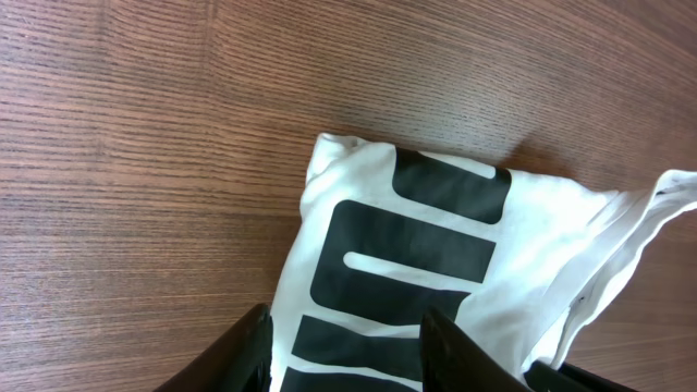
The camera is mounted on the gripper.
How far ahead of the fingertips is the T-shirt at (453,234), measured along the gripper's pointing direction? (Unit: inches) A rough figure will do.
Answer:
3 inches
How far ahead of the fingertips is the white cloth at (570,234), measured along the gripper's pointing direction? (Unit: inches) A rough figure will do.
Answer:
4 inches
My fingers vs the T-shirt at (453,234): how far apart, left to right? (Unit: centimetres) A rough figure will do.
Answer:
right: 5 centimetres
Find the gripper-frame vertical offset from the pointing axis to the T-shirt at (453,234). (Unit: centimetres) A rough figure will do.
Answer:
down: 2 centimetres
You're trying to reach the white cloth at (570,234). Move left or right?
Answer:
right
